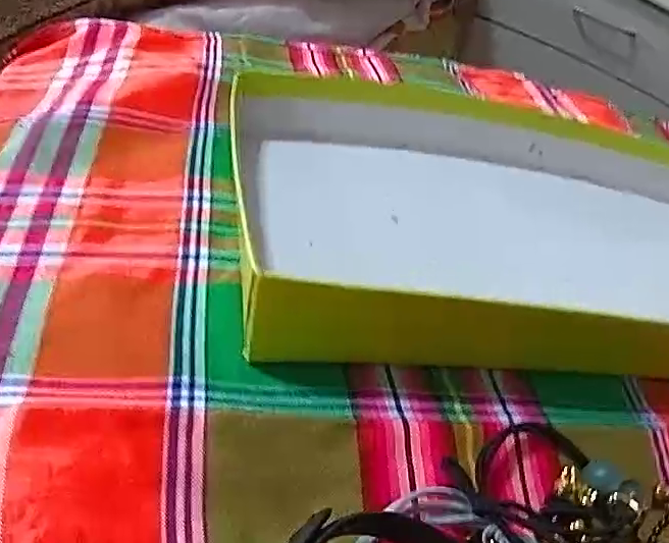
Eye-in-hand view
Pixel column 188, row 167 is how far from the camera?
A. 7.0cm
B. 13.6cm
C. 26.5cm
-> C
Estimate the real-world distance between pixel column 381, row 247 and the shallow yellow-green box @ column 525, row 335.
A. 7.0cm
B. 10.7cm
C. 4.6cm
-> A
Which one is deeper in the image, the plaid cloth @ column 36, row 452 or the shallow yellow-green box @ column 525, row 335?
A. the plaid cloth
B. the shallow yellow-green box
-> B
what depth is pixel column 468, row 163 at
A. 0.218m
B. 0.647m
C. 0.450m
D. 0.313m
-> D
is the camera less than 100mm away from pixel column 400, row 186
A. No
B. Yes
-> A
